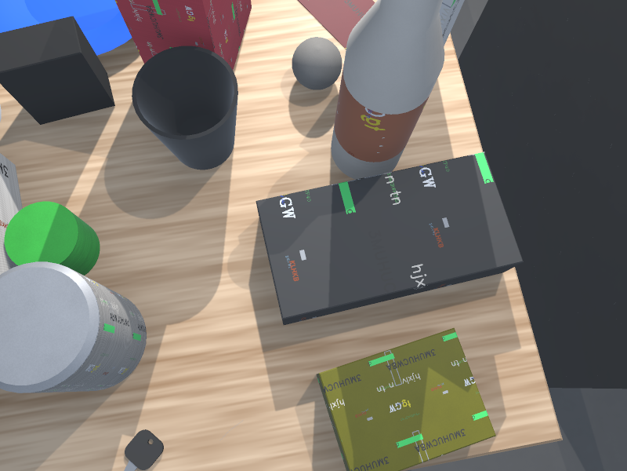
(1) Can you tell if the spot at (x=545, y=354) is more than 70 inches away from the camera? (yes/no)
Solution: No.
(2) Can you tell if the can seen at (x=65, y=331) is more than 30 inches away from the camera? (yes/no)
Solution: No.
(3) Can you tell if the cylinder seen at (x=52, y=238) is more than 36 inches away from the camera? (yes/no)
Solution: No.
